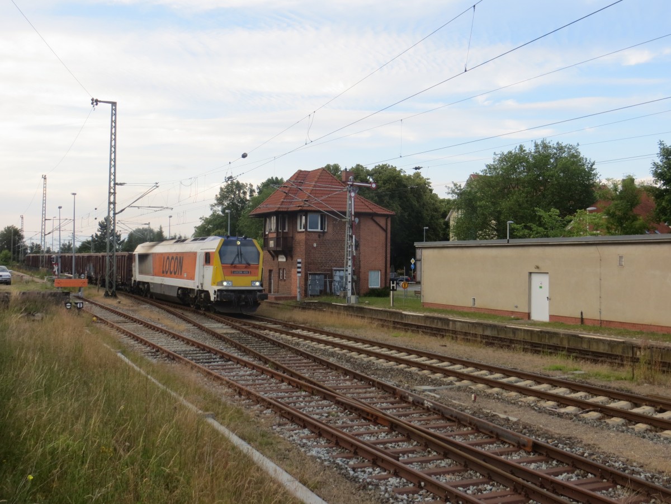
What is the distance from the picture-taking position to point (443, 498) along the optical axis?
5922 millimetres

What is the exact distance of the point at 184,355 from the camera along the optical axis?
14617 mm

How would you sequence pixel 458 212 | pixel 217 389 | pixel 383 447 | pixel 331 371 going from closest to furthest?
1. pixel 383 447
2. pixel 217 389
3. pixel 331 371
4. pixel 458 212

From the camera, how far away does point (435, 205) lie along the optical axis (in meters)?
71.8

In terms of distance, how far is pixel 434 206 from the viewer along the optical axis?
71.1m

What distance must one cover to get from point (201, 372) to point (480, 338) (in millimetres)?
8870

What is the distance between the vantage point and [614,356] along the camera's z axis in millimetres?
14586

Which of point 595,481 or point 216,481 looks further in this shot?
point 595,481

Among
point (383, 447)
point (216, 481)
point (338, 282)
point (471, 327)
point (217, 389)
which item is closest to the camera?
point (216, 481)

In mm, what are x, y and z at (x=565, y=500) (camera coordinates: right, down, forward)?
(2168, 2336, 5730)

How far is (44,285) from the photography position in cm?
3141

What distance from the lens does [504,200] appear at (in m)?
61.6

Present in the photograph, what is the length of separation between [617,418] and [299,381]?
5238mm

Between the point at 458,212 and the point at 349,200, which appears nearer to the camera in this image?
the point at 349,200

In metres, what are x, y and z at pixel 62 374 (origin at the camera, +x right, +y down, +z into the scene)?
(-3.79, 1.70, 8.46)

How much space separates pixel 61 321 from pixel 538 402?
1324 cm

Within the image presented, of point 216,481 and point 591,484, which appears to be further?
point 591,484

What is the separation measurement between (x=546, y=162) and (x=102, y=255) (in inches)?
1707

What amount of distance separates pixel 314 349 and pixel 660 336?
1117 cm

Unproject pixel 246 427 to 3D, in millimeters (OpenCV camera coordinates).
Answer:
(-1194, 2346, 8141)

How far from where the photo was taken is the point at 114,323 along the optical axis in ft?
69.5

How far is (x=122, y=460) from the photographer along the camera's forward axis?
5.22 metres

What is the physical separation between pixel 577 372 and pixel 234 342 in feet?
28.1
